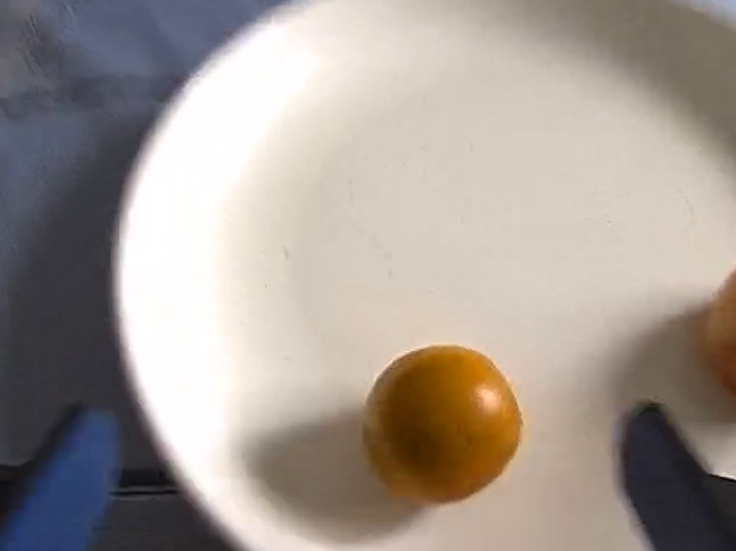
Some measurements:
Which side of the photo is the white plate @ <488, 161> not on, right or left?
Left.
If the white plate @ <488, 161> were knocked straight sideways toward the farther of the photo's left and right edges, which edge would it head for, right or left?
Left.
